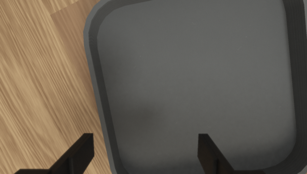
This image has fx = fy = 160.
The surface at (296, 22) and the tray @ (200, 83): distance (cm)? 14.9
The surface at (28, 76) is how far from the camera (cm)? 26.2
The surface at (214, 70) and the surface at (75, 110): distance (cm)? 23.2
